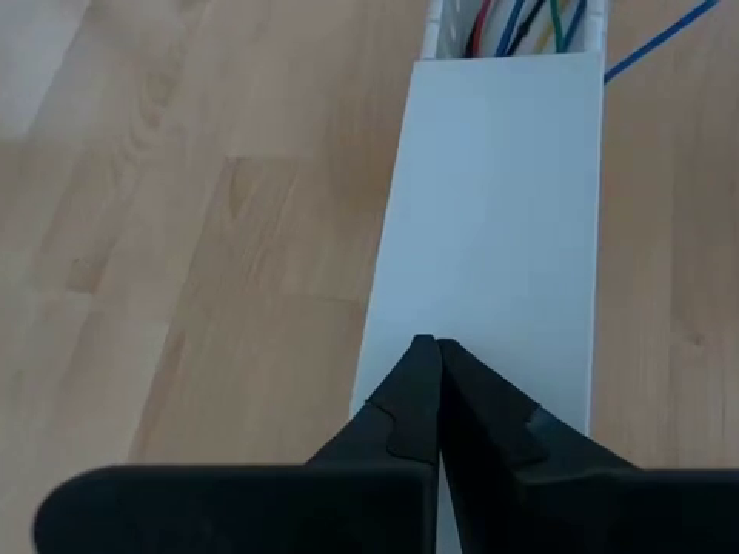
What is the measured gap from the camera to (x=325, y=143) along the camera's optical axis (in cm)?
20.8

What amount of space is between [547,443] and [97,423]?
187mm

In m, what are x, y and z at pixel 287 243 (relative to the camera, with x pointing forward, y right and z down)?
(0.197, -0.032, -0.013)

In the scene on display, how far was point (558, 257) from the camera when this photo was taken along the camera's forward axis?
4.26 inches

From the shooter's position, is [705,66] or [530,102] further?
[705,66]

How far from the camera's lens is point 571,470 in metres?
0.06

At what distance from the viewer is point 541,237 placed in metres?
0.11

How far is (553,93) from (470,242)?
0.147 feet

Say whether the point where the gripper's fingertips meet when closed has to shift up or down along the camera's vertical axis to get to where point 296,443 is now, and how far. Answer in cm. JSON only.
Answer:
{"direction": "down", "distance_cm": 3.7}

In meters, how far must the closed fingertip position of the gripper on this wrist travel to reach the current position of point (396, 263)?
0.03

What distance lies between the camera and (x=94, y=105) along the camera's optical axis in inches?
10.20

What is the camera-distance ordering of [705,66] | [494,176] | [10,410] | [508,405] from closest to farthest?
1. [508,405]
2. [494,176]
3. [705,66]
4. [10,410]

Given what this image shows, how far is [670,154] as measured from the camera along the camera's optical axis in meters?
0.16

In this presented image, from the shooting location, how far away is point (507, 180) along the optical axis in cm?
11.8

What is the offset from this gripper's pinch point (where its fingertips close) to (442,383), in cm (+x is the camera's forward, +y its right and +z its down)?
(-2.1, -0.2, 0.0)

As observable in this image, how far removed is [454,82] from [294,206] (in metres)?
0.09

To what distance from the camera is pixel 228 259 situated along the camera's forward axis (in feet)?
0.67

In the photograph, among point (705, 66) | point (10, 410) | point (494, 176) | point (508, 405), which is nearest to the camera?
point (508, 405)

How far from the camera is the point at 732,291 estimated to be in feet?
0.47

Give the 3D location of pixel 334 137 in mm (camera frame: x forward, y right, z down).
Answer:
(208, -14, -58)

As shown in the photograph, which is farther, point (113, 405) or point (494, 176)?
point (113, 405)

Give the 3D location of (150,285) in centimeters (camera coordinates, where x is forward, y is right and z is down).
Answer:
(21.0, -9.1, 0.4)

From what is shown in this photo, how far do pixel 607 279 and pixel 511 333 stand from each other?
71mm

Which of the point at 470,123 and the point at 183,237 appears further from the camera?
the point at 183,237

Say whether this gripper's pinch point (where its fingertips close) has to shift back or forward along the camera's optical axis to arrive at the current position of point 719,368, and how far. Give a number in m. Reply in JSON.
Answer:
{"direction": "forward", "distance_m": 0.028}

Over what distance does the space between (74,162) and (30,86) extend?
0.07 meters

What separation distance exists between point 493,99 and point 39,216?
0.734 feet
